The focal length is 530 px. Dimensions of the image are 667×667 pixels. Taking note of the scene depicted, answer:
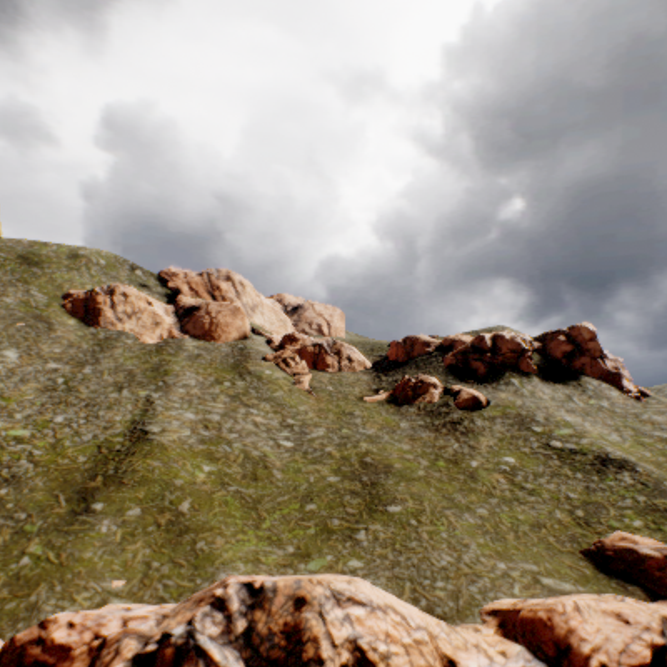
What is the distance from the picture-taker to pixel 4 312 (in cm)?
6894

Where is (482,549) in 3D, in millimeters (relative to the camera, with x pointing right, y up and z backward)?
(9869, -14340, -33406)

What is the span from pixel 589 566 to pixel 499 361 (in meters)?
34.0

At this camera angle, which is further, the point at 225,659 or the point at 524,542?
the point at 524,542

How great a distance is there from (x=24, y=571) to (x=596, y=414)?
5455 centimetres

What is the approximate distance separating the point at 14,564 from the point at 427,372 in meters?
48.8

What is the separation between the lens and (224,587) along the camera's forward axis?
21.5 meters

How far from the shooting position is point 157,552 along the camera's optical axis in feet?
106

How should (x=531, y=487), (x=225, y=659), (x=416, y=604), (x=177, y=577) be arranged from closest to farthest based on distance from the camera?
(x=225, y=659) < (x=416, y=604) < (x=177, y=577) < (x=531, y=487)

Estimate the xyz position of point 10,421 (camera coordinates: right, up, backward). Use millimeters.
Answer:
(-28421, -8058, -47849)

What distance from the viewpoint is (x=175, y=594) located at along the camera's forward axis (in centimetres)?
2884

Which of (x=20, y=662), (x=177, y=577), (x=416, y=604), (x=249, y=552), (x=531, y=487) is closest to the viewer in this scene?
(x=20, y=662)

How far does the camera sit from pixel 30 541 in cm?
3266

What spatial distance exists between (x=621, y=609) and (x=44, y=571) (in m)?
31.3

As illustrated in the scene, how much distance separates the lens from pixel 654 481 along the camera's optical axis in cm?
4209

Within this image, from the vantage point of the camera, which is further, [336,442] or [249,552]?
[336,442]

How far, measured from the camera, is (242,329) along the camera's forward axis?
3027 inches

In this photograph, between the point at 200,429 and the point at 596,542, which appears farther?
the point at 200,429

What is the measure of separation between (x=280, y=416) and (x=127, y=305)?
3276 cm

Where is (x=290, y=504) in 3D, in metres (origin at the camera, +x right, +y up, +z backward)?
(-3.15, -13.11, -39.32)

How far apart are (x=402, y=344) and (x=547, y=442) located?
30425 mm

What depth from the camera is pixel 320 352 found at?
7386 centimetres

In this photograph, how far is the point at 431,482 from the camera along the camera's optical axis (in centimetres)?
4265
